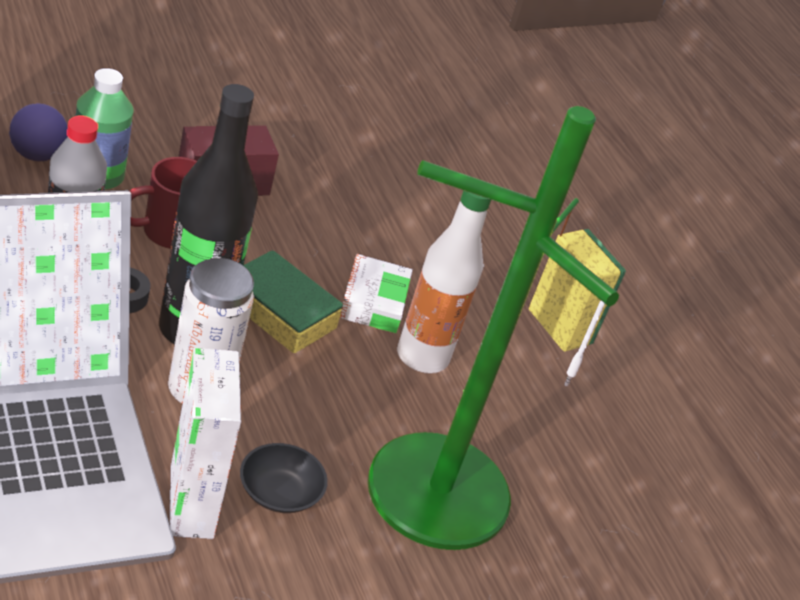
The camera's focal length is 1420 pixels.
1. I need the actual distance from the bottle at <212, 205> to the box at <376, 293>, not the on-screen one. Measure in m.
0.28 m
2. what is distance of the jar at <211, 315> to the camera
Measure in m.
1.34 m
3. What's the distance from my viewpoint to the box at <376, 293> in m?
1.59 m
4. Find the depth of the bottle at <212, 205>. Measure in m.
1.37 m
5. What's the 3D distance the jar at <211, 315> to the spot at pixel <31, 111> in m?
0.44 m
